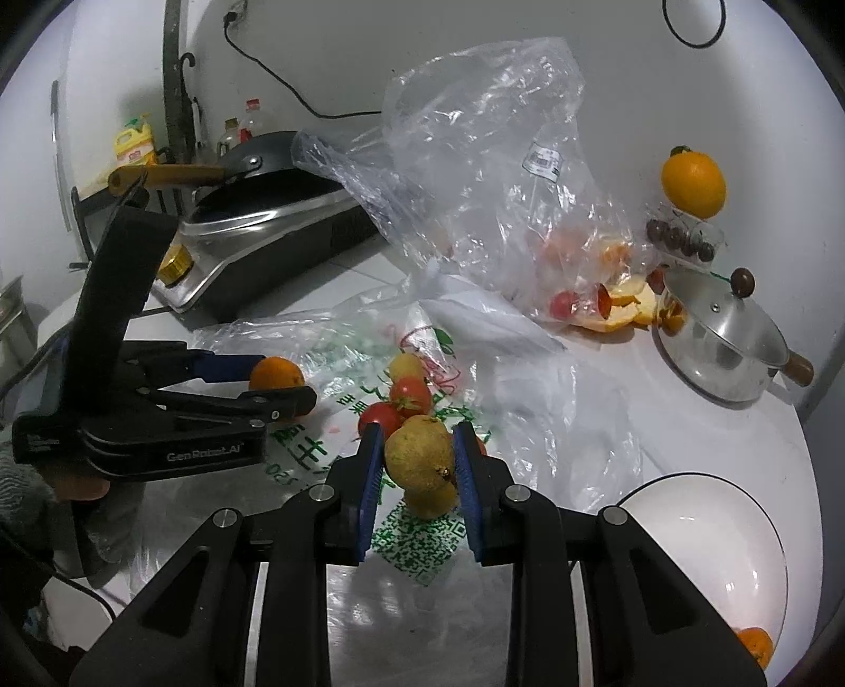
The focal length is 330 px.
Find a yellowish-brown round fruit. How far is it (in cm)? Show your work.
Location: (406, 363)
Opposite edges: (389, 367), (423, 365)
Size in the image = √((423 − 389)² + (367 − 365)²) = 34 px
True size ≈ 2.4 cm
Depth = focal length × true size / size in the image = 330 × 2.4 / 34 = 23.3 cm
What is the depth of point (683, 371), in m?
0.224
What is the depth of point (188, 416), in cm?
11.0
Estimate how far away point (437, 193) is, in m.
0.268
